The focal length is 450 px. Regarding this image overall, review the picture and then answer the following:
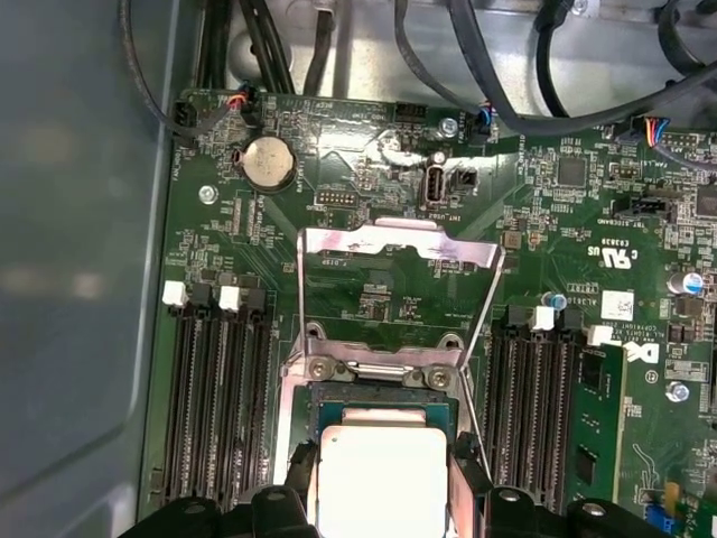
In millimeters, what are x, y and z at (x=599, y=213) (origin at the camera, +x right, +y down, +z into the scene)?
(100, -25, 181)

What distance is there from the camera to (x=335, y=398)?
0.156 m

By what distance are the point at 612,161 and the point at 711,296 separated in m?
0.069

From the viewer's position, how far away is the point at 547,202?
181 millimetres

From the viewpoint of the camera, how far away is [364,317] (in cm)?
17.9

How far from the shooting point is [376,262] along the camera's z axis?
0.180m

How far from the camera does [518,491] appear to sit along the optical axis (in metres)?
0.108

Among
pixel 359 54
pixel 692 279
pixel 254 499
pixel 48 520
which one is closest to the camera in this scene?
pixel 254 499

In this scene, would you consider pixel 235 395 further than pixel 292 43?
No

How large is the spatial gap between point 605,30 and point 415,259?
0.452 ft

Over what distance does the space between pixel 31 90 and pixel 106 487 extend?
13.1cm

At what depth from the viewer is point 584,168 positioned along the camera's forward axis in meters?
0.181

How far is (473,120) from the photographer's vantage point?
0.172 metres

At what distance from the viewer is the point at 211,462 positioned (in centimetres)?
17.4

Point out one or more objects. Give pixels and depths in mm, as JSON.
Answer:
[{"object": "cpu", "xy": [383, 493], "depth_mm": 147}, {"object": "green board", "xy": [370, 308], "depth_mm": 179}, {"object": "round coin battery", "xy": [267, 163], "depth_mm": 174}]

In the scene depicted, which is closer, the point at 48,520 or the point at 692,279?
the point at 48,520

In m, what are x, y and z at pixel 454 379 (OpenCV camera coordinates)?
(0.038, 0.041, 0.174)

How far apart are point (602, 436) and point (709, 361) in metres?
0.068
